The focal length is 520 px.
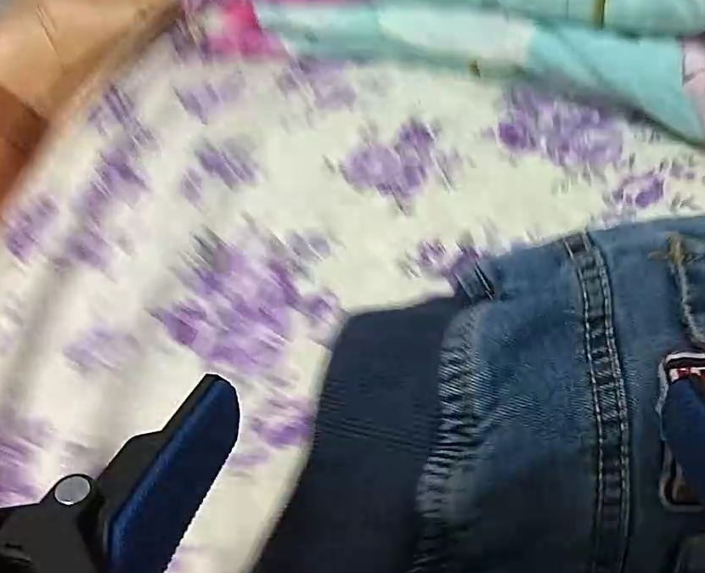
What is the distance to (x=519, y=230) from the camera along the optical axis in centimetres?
18.6

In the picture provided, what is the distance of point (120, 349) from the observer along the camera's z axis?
0.669 ft

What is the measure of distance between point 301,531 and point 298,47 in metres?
0.259

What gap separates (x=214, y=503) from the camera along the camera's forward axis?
16.1 centimetres

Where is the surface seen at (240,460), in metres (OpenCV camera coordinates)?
(-0.039, 0.058, 0.168)

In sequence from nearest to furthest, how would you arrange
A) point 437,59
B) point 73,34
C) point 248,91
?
point 437,59
point 248,91
point 73,34

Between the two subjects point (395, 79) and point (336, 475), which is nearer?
point (336, 475)

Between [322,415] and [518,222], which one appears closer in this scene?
[322,415]

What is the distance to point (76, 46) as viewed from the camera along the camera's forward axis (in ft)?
1.089

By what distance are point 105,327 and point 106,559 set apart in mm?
165

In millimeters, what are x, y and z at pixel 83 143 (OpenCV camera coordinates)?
(-176, -84, 295)

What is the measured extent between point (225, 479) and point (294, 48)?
24.1cm

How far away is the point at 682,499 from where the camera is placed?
0.329ft

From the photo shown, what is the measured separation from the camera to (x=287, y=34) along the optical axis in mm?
289

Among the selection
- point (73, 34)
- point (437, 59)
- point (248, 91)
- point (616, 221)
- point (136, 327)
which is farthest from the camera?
point (73, 34)

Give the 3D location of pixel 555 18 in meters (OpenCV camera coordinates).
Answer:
(0.085, -0.117, 0.194)

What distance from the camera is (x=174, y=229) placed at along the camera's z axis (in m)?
0.234

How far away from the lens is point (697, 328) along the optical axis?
0.121 meters

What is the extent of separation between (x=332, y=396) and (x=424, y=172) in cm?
10.3

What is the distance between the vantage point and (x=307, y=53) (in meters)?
0.288

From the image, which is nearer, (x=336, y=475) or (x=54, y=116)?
(x=336, y=475)

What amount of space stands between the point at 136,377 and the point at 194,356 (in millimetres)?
27
